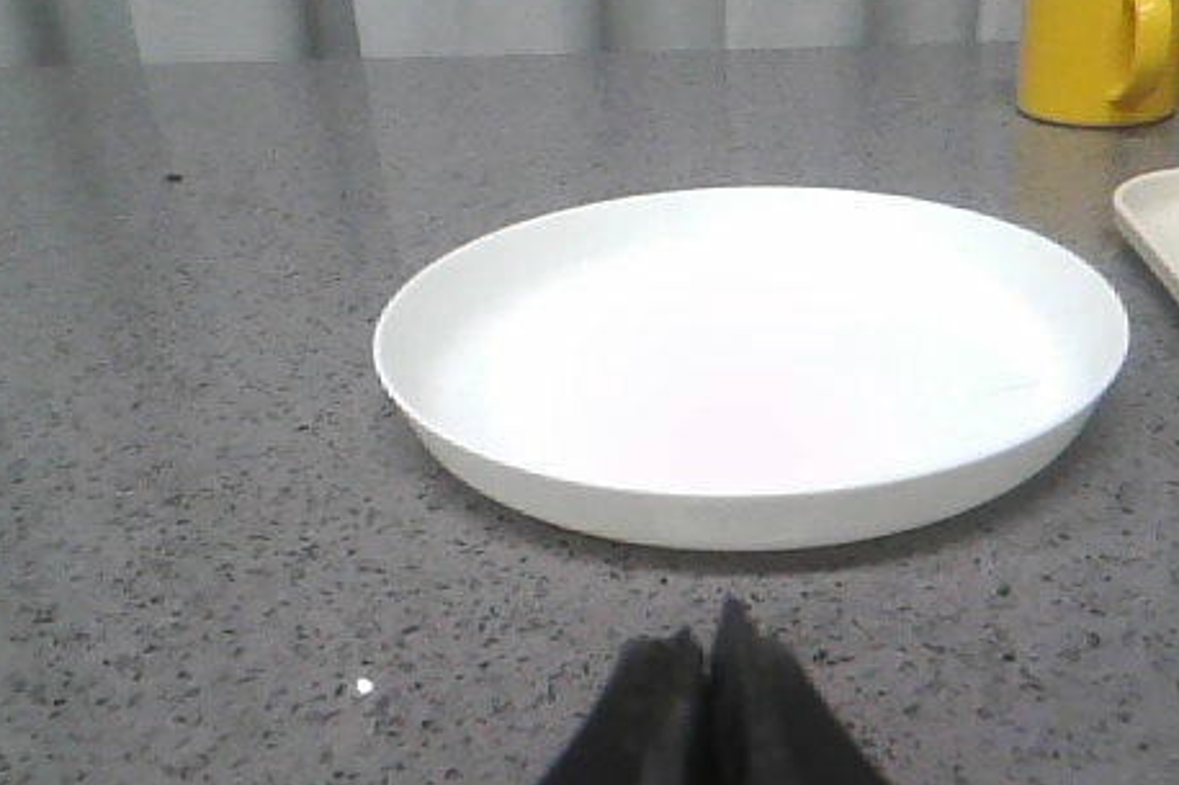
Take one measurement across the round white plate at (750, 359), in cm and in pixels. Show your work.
Real size ≈ 16.9 cm
Edge pixels: (377, 370), (1118, 370)
Size in pixels = 1118 - 377 = 741 px
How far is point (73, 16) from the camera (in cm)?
70.3
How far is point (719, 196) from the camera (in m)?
0.409
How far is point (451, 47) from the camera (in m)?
0.694
